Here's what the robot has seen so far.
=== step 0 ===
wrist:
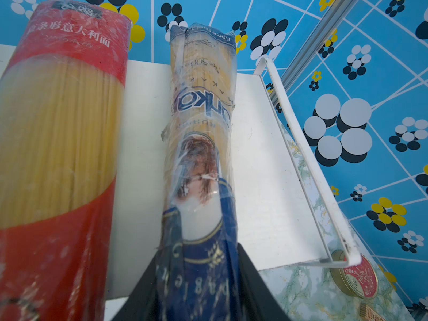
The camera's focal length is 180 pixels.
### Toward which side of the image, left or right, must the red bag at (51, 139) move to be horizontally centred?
Right.

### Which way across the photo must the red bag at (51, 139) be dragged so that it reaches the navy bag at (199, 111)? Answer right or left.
Right.

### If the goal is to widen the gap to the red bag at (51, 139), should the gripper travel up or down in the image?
Down.

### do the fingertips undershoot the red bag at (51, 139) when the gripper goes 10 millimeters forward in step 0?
Yes.

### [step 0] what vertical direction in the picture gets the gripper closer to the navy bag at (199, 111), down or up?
Up.

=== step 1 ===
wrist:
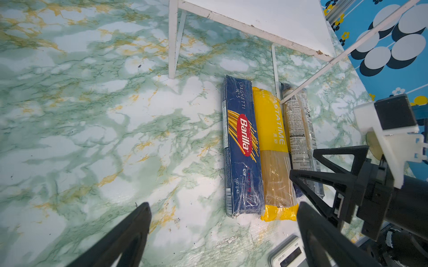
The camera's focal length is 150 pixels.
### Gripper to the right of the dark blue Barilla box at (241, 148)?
No.

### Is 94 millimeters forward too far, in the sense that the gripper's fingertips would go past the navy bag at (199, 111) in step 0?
Yes.

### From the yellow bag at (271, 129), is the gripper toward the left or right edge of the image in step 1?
Left.

